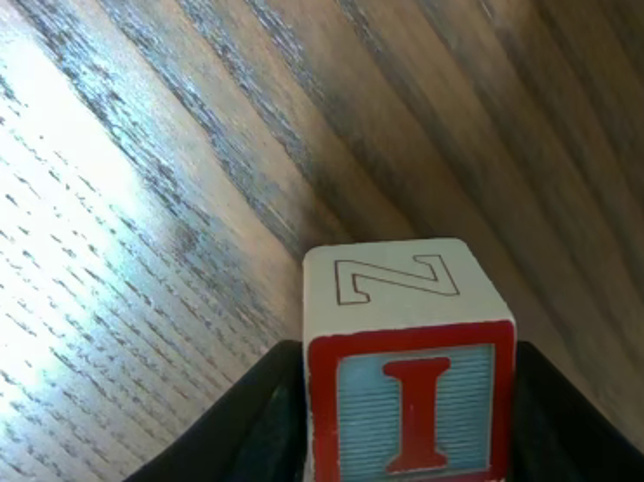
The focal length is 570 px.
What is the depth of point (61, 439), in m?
0.106
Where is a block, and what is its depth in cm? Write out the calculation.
Position in the image: (408, 323)
Opposite edges: (304, 360), (514, 360)
Span in the image = 514 - 304 = 210 px
True span ≈ 3.0 cm
Depth = focal length × true span / span in the image = 570 × 3.0 / 210 = 8.1 cm
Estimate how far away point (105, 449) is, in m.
0.108
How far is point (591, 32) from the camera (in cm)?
10.3
